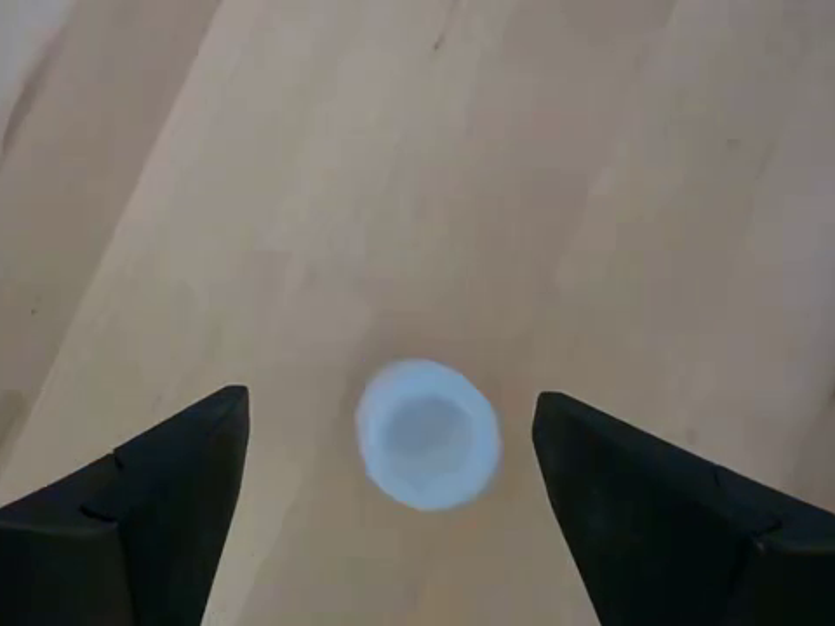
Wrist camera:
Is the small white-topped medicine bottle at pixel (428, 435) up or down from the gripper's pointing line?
Move down.
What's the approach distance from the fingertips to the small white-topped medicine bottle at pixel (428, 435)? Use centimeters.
It's 6.1 cm.
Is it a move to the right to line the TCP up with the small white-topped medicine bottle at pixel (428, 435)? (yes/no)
Yes.
